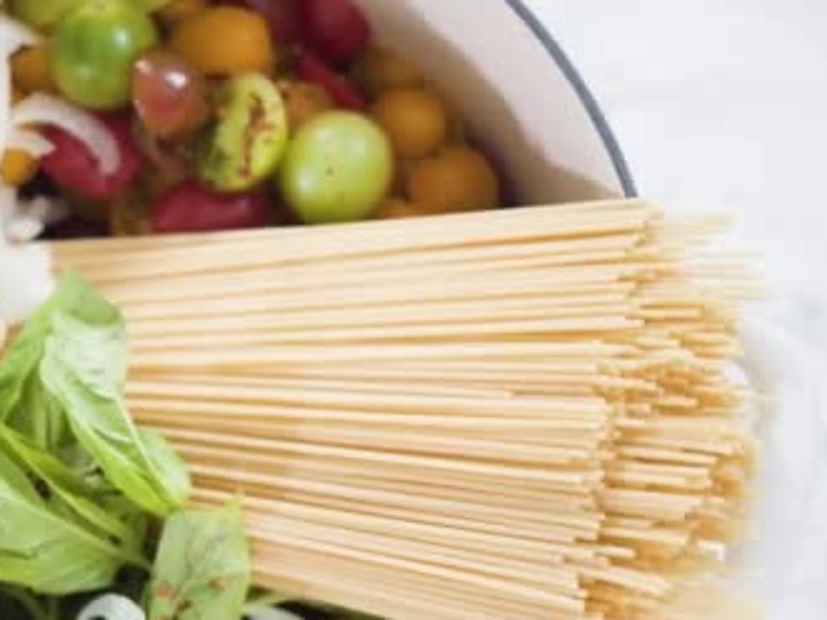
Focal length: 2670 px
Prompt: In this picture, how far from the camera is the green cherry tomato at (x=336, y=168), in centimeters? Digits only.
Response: 78

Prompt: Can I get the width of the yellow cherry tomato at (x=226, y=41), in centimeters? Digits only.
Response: 2

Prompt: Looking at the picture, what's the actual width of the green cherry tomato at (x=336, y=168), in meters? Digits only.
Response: 0.03

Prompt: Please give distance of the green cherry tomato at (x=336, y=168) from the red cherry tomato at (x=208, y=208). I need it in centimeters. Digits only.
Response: 4

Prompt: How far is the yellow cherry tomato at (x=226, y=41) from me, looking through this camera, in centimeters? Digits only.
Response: 79

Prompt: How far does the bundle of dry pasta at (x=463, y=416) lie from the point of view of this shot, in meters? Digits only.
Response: 0.73

